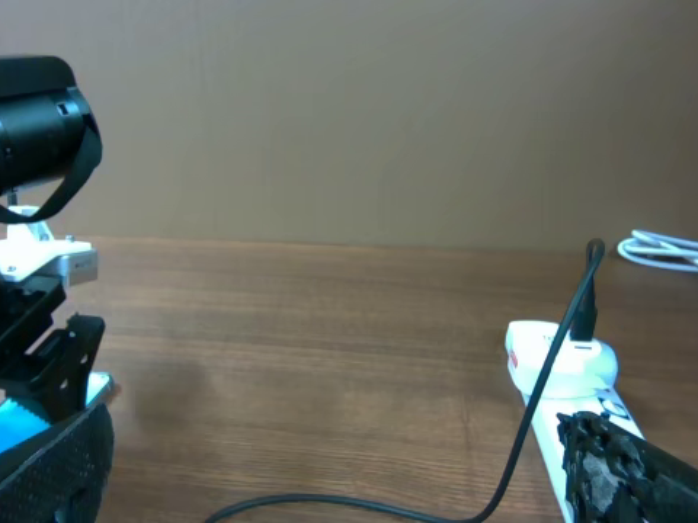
The depth of point (45, 69) is 257mm.
The depth of point (60, 217) is 652mm.
The depth of point (528, 42) is 525mm.
The depth of point (547, 438) is 324mm.
The depth of point (160, 453) is 319mm.
The depth of point (691, 259) is 583mm.
The actual distance between point (547, 438) and point (45, 69) is close to 387mm.
